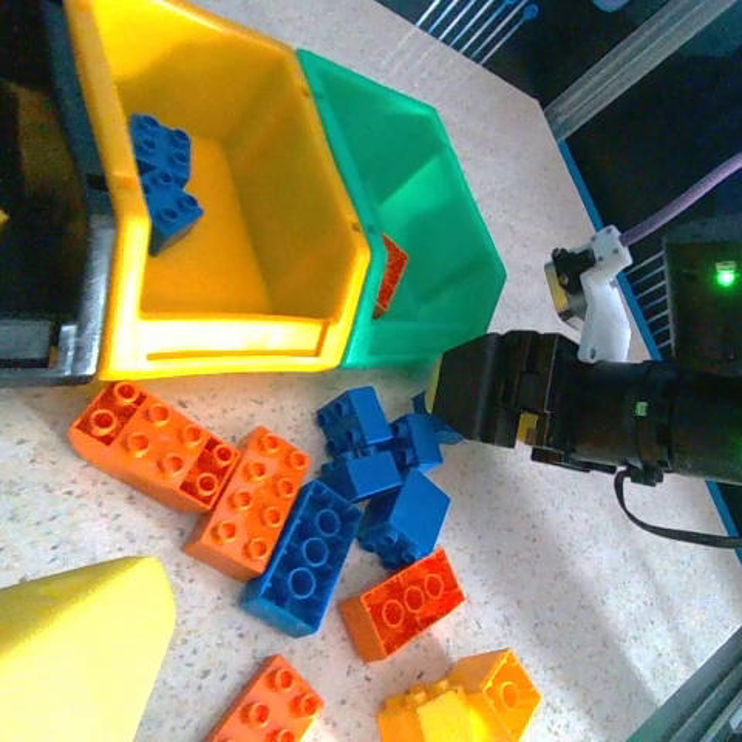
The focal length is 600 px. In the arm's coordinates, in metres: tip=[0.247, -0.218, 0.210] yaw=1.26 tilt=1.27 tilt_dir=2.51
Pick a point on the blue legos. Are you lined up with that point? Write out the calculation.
Blue legos: pixel (381, 464)
Spot straight below the gripper: (61, 718)
Error right in the picture ≈ 0.099 m
Error up in the picture ≈ 0.125 m
Picture right, in the arm's axes = (cos(yaw), sin(yaw)) = (cos(1.26), sin(1.26)) = (0.306, 0.952)
Picture up, in the arm's axes = (-sin(yaw), cos(yaw)) = (-0.952, 0.306)
Move = error right × picture right + error up × picture up = 0.099 × (0.306, 0.952) + 0.125 × (-0.952, 0.306) = (-0.089, 0.132) m
Target = tip + move = (0.247, -0.218) + (-0.089, 0.132) = (0.158, -0.086) m
Distance to move = √((-0.089)² + 0.132²) = 0.159 m
Lined up (within 0.02 m)? 0.159 ≥ 0.02, so no
